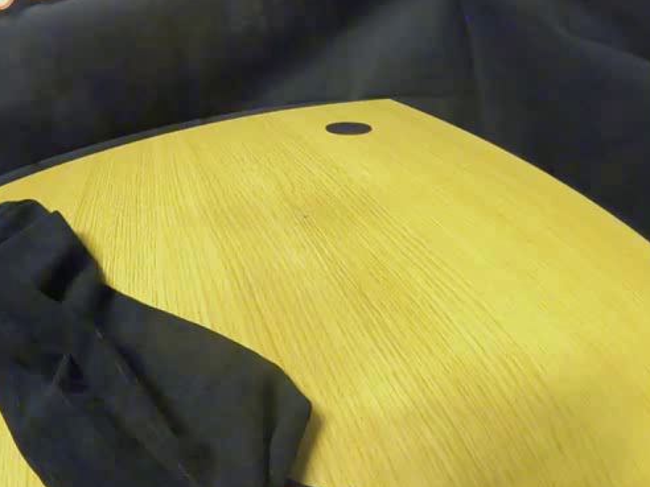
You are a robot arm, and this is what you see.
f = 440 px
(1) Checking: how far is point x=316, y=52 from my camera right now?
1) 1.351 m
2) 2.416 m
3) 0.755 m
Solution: 3
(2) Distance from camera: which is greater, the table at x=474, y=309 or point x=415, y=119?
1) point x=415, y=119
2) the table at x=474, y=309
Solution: 1
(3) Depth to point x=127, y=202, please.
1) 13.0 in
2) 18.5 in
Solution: 1
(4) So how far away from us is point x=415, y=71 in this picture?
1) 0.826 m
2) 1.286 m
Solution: 1
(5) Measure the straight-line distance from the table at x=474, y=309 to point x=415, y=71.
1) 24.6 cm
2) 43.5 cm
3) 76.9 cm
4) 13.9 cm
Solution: 3
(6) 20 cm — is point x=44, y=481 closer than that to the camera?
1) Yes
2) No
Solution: 1
